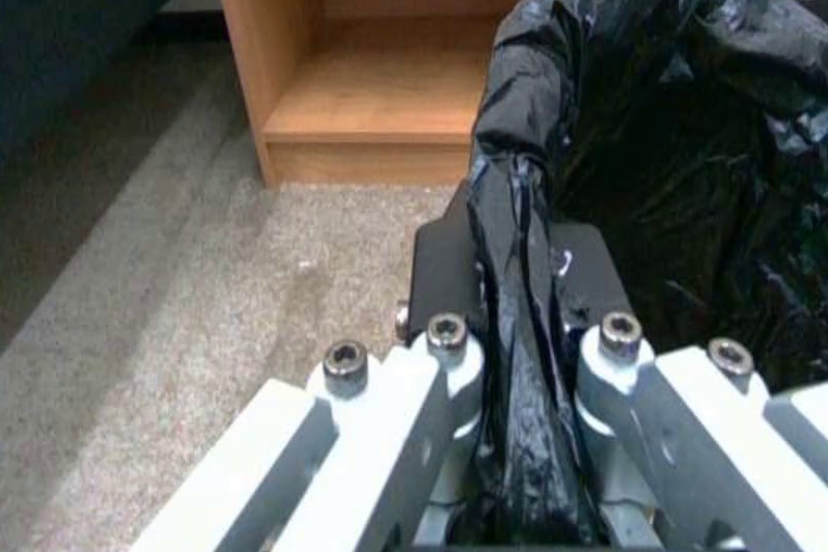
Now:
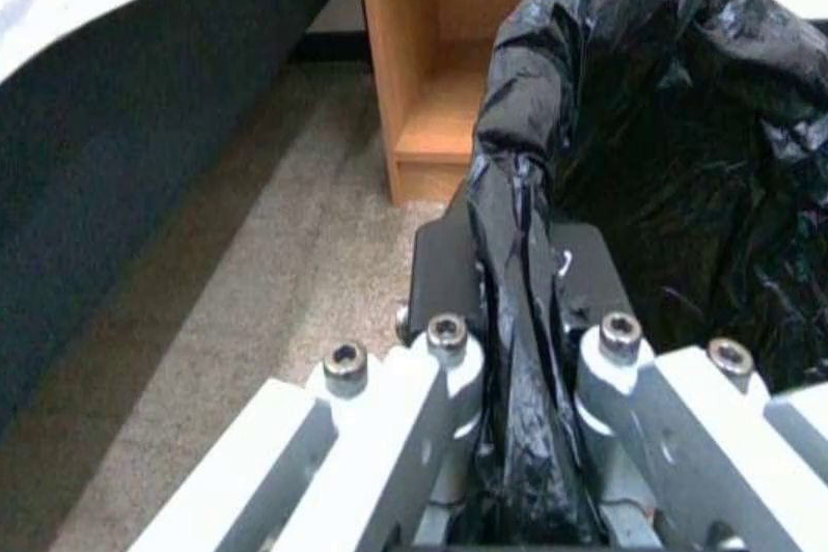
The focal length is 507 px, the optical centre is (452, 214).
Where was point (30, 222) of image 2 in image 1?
out of view
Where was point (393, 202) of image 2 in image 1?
[266, 185]
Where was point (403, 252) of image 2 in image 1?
[271, 235]
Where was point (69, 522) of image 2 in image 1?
out of view
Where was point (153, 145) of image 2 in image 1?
out of view
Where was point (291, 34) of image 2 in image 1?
[138, 12]
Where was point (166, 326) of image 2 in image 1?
[6, 324]
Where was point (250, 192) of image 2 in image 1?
[116, 179]
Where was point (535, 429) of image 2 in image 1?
moved
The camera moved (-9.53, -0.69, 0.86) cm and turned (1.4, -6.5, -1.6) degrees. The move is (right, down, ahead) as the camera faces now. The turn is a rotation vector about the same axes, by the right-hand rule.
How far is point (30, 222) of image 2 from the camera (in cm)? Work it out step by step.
Match in image 1: out of view, so can't triangulate
Estimated depth ≈ 30.3 cm
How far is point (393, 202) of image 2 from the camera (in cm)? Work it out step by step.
Match in image 1: (266, 185)
Lens distortion: small
With the camera's turn undone = (266, 185) rotated by (-1.4, 6.5, 1.6) degrees = (330, 194)
Disparity in x = 330 − 393 = -63 px
Pixels from centre = 330 − 452 = -122 px
Depth = (focal length × move right − pixels from centre × move ahead) ÷ disparity = (507 × (-9.53) − (-122) × 0.86) ÷ (-63) = (-4831.71 − (-104.92)) ÷ (-63) = -4726.79 ÷ (-63) = 75.0 cm
